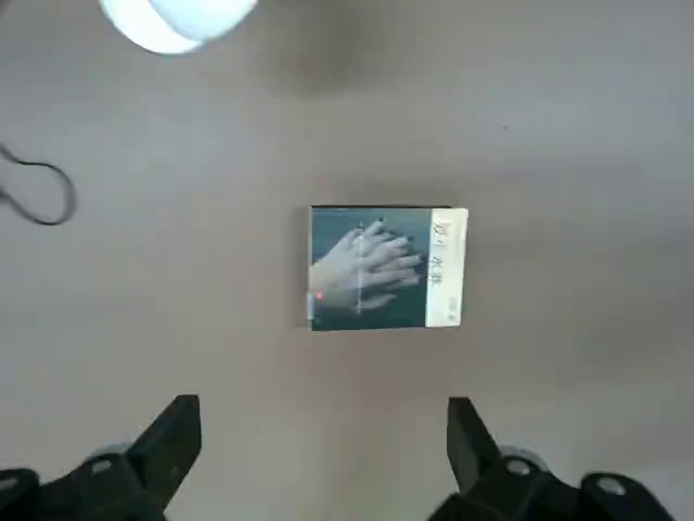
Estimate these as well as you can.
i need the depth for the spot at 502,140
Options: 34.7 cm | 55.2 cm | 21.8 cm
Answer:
55.2 cm
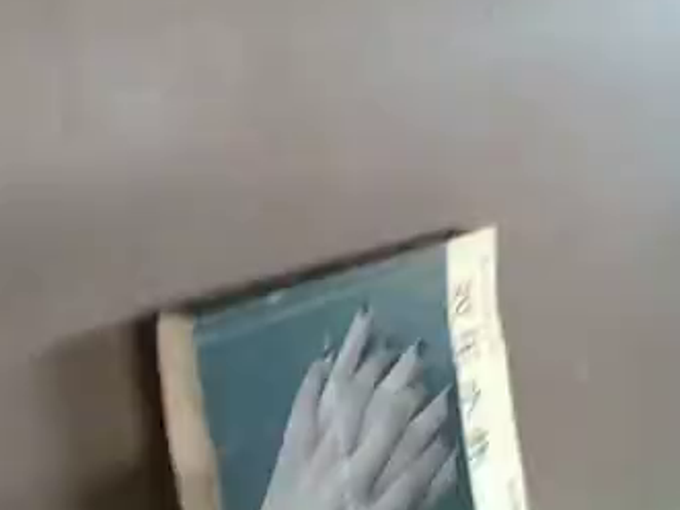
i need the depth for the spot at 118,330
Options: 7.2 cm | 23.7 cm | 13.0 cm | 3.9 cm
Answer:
23.7 cm
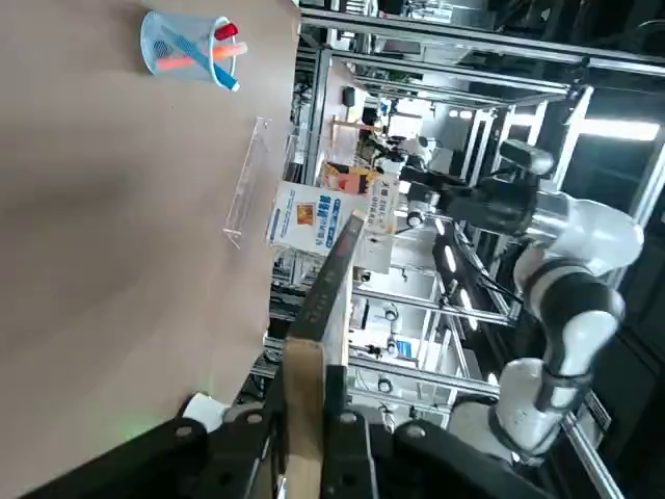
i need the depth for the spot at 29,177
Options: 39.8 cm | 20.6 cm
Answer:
39.8 cm
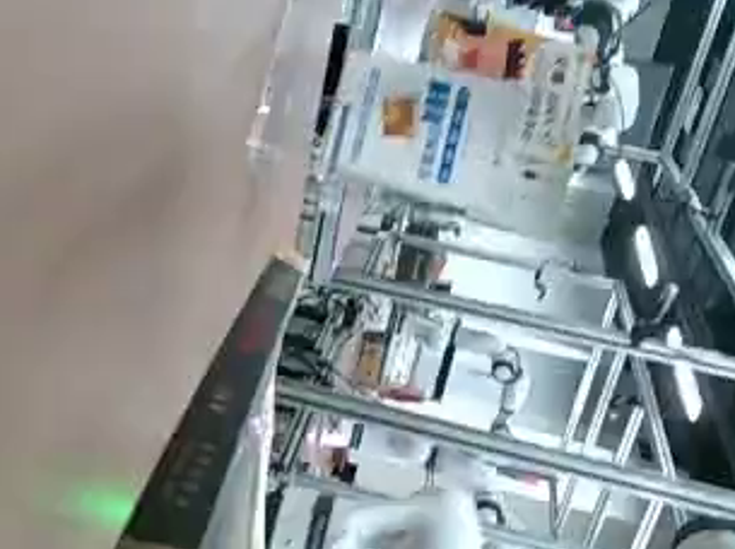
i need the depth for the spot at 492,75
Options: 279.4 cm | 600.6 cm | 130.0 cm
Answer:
130.0 cm
